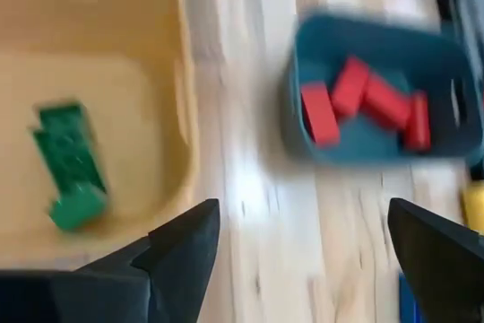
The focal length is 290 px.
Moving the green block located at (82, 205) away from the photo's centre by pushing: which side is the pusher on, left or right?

right

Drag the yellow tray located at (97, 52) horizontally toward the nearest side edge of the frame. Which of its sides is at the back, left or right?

right

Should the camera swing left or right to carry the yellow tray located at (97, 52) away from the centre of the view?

right

